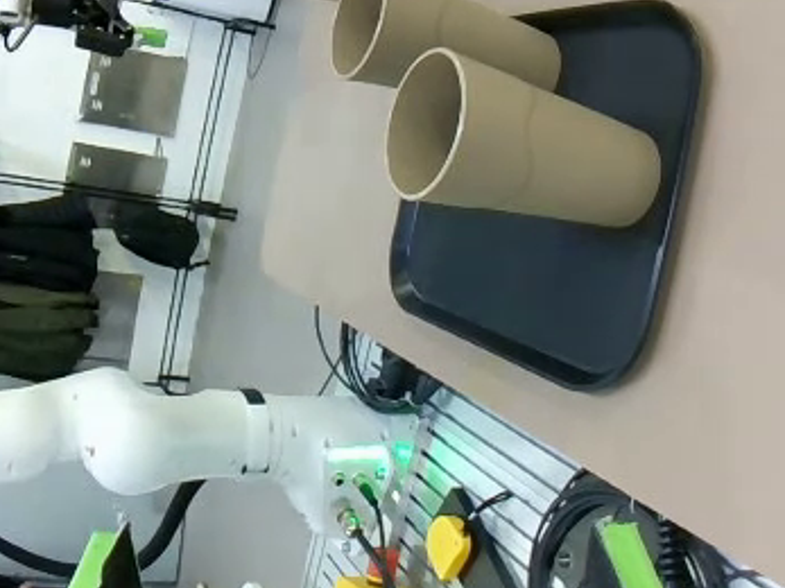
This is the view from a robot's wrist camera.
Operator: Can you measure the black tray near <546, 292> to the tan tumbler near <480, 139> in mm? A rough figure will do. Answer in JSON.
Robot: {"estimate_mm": 200}
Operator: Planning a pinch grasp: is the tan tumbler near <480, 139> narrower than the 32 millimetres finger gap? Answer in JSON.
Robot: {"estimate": false}
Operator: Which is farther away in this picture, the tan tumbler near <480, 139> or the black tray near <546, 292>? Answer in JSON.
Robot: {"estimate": "black tray"}
